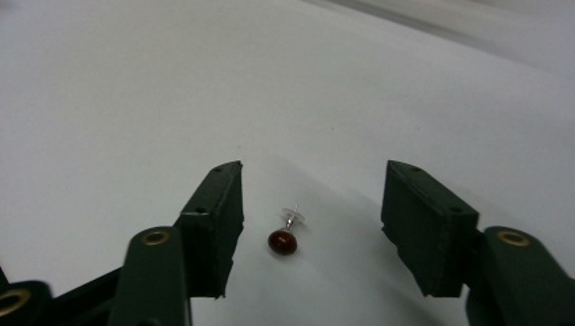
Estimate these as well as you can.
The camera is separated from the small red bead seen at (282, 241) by 5 in.
